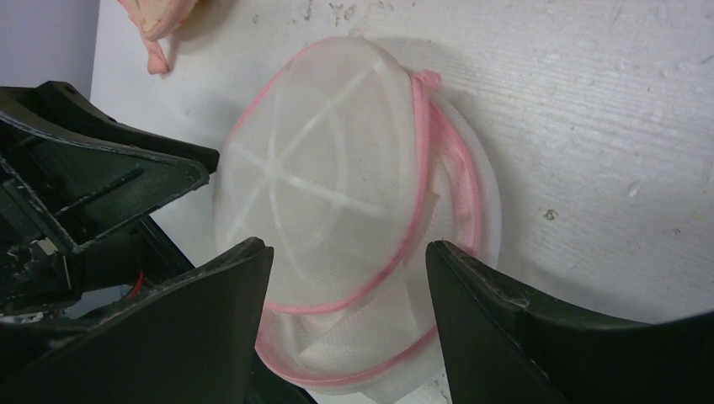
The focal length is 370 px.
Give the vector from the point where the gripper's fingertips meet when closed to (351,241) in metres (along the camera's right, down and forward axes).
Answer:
(0.002, 0.000, 0.020)

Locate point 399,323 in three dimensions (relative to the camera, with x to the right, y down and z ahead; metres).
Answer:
(0.020, 0.055, 0.163)

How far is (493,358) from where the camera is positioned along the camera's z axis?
8.0 centimetres

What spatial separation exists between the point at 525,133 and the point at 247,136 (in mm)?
149

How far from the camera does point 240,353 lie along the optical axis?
114 mm

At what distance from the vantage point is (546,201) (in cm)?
16.7

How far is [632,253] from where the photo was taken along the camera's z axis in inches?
5.81

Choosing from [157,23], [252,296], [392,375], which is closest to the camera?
[252,296]

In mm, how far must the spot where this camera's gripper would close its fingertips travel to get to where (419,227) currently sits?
32

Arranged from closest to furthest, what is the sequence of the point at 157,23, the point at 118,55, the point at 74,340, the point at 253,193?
the point at 74,340, the point at 253,193, the point at 157,23, the point at 118,55

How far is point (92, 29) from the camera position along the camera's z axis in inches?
20.97

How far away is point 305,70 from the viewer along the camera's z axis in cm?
19.2

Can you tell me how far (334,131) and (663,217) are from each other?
0.140 meters

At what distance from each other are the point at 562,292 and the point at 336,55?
155mm

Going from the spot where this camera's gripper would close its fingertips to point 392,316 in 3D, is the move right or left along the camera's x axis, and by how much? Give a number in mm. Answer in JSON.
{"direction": "right", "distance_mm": 20}

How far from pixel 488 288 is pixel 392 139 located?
8.5 centimetres

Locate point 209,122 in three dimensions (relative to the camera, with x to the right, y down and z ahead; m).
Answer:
(-0.135, -0.074, 0.340)

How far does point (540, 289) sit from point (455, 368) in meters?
0.082

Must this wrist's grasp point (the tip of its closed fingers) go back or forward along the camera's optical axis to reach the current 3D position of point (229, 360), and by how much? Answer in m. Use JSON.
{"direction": "back", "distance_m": 0.045}

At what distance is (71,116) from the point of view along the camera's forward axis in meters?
0.234

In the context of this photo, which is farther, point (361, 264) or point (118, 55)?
point (118, 55)

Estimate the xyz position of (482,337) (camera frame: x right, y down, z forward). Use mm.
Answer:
(31, 33, 87)

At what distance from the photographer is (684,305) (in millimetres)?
138

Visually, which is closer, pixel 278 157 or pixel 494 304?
pixel 494 304

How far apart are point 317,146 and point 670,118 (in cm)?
14.6

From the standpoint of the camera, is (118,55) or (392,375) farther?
(118,55)

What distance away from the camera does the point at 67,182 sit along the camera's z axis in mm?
201
